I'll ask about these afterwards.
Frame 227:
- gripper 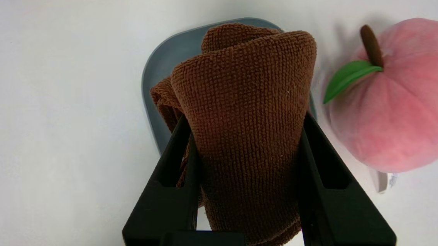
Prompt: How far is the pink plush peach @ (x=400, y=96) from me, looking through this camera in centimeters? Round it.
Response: 17

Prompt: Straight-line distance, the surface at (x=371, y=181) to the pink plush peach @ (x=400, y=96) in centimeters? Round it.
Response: 12

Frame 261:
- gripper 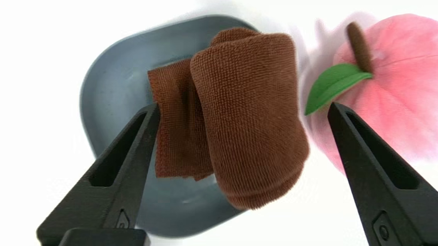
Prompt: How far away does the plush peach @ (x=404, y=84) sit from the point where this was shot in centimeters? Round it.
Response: 15

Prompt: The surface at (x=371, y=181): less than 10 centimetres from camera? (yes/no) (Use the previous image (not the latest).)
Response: No

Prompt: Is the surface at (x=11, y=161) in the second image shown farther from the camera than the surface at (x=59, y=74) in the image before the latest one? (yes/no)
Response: No

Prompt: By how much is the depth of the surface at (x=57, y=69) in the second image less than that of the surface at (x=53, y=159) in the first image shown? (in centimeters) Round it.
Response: 4

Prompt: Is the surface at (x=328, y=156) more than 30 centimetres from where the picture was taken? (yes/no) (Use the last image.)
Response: No

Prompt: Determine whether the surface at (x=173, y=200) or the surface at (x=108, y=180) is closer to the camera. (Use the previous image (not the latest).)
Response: surface at (x=173, y=200)

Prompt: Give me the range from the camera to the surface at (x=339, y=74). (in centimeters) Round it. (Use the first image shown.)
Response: 21

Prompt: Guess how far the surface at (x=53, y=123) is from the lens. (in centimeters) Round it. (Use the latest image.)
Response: 16

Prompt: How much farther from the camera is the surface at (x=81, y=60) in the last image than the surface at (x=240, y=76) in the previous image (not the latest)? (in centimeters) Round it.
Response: 9

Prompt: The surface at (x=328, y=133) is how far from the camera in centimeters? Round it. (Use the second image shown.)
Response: 18

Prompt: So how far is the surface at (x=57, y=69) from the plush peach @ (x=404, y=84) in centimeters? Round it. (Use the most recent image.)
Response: 22

